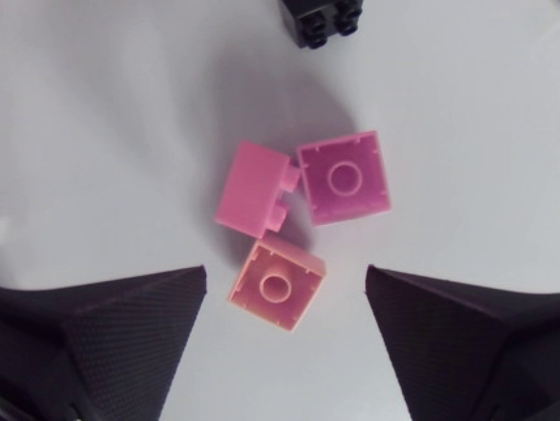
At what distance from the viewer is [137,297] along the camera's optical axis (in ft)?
0.20

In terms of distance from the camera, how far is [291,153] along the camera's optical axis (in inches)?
5.21

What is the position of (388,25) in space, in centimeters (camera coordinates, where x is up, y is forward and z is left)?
(8.9, 11.7, -5.2)

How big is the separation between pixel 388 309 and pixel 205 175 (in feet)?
0.33

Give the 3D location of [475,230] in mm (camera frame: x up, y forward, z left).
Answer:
(-11, 125, -98)

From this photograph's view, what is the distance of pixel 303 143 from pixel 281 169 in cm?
3.4

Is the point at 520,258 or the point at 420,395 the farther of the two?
the point at 520,258

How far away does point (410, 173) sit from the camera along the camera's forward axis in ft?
0.41

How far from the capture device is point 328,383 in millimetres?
147

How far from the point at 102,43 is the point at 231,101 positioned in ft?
0.33

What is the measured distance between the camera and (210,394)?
159 mm

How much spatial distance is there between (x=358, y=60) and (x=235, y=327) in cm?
14.7

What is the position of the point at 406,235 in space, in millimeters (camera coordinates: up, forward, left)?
(-12, 131, -59)

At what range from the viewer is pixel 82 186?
0.15 m

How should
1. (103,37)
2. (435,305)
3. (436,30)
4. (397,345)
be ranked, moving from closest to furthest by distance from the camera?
(435,305) < (397,345) < (436,30) < (103,37)

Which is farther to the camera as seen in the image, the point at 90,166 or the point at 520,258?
the point at 90,166

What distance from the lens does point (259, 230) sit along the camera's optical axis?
0.350 feet

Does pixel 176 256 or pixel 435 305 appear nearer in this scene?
pixel 435 305

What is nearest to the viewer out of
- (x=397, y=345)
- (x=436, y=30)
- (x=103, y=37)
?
(x=397, y=345)

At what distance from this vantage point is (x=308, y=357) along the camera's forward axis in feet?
0.48

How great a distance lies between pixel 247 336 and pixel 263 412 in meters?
0.06

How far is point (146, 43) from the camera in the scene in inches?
5.26

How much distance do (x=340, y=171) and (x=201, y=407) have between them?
6.80 inches
